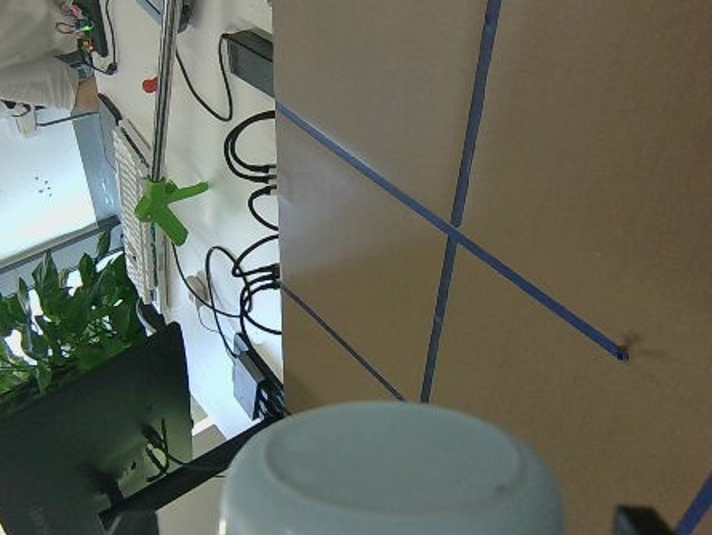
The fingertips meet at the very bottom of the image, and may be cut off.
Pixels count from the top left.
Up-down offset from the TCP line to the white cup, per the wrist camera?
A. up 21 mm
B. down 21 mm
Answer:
A.
